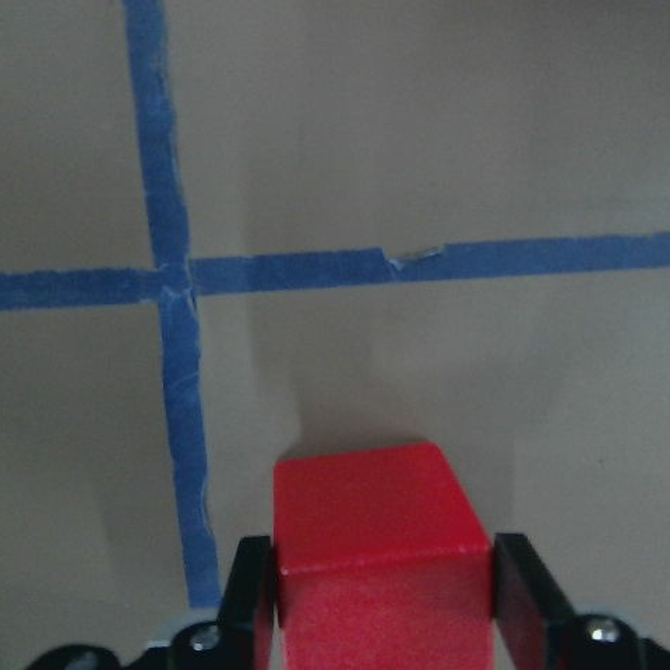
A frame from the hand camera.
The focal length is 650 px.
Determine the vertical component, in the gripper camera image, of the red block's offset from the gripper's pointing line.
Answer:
0.5 inches up.
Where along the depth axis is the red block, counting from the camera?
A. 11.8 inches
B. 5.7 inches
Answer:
B
